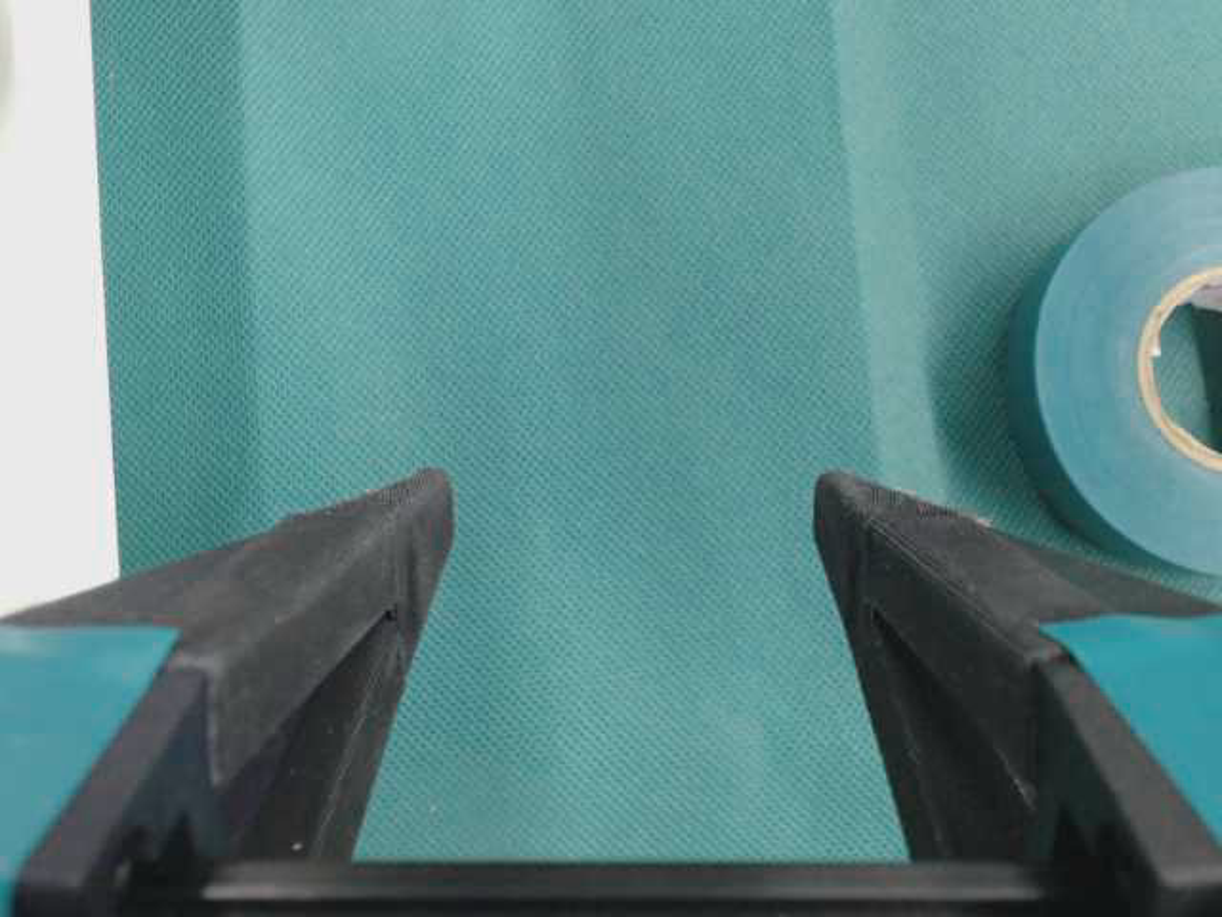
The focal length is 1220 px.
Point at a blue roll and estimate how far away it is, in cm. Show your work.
Pixel: (1121, 472)
Opposite edges: (1115, 203), (1115, 549)
Size in the image = 549 - 203 = 346 px
True size ≈ 6.1 cm
Distance = focal length · true size / size in the image = 1220 · 6.1 / 346 = 21.5 cm
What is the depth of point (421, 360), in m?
0.23
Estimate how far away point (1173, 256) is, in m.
0.21
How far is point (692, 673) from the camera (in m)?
0.22
